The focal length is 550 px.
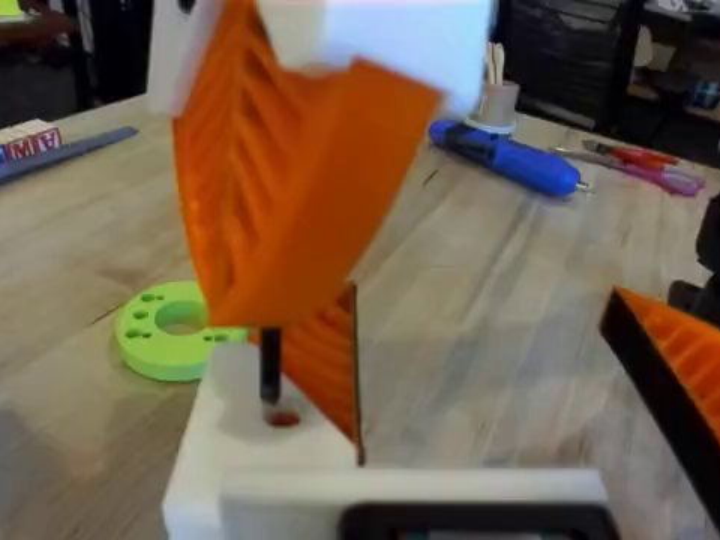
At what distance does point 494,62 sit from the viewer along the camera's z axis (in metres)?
0.710

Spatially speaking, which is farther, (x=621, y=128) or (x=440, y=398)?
(x=621, y=128)

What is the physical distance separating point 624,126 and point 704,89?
0.776ft

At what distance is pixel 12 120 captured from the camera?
2612 millimetres

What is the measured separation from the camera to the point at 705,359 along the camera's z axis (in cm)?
14.2

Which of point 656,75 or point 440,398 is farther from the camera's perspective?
point 656,75

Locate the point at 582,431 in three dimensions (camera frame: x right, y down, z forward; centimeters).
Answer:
(15.2, 11.0, 37.4)

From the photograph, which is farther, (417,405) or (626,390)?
(626,390)

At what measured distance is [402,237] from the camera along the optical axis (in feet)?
1.789

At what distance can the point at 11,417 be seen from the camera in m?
0.320

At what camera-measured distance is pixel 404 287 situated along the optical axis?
1.574 ft

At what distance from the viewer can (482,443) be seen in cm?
35.4

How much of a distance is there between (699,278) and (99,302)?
22.12 inches

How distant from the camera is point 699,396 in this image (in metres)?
0.135

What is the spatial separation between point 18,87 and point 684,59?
10.220 ft

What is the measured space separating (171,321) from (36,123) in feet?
1.107

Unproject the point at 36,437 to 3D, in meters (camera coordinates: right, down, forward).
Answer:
(-0.187, 0.097, 0.313)

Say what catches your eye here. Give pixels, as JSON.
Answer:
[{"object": "holder", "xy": [239, 449]}]
